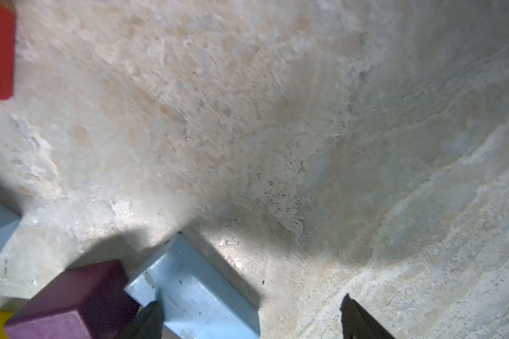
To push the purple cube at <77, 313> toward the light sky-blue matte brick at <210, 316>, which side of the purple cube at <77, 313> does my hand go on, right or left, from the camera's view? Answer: Left
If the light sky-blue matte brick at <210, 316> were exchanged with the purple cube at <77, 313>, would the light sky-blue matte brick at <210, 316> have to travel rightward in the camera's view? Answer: No
